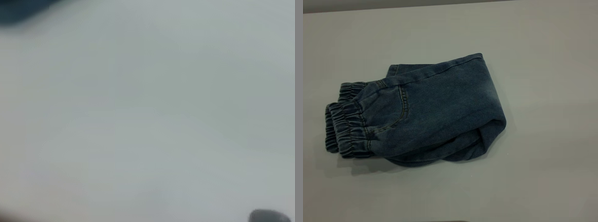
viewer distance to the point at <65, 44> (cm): 45
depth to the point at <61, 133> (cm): 42
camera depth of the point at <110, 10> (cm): 45
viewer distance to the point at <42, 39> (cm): 45
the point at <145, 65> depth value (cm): 43
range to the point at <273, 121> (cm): 41
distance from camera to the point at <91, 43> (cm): 44
